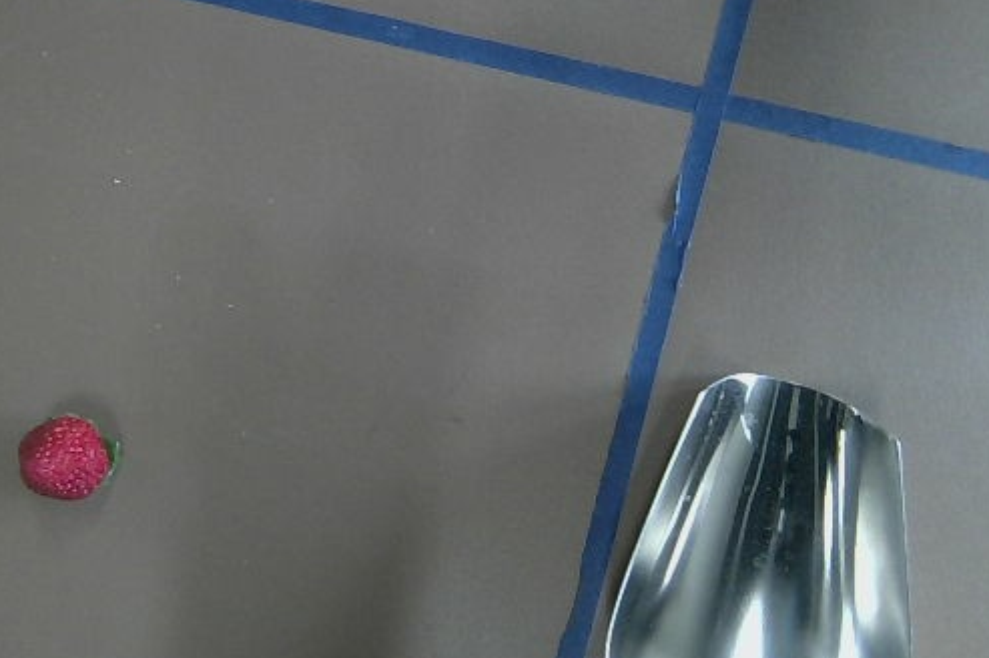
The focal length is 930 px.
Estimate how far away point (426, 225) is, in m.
0.355
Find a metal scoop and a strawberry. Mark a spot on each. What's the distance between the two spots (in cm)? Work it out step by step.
Metal scoop: pixel (759, 624), depth ≈ 32.3 cm
Strawberry: pixel (69, 460), depth ≈ 33.9 cm
Difference across the image ≈ 25.2 cm
Depth difference = 33.9 - 32.3 = 1.6 cm
Total distance = √(difference across the image² + depth difference²) = √(25.2² + 1.6²) = 25.3 cm
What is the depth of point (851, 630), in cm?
31.9
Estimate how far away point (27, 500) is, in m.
0.364
